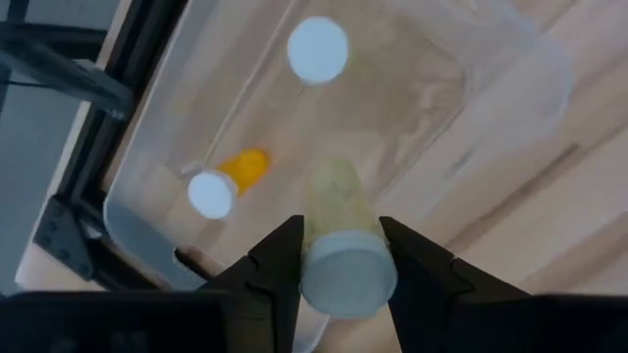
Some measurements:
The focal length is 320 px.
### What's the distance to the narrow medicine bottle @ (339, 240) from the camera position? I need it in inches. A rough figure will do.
Approximately 3 in

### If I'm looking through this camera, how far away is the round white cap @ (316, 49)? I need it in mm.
Approximately 134 mm

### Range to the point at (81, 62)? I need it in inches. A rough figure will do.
Approximately 8 in

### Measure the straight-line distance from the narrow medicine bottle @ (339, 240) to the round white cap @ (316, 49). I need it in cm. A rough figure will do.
Approximately 9 cm

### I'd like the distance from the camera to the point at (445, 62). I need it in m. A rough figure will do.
Approximately 0.18 m

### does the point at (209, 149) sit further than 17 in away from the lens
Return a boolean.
False

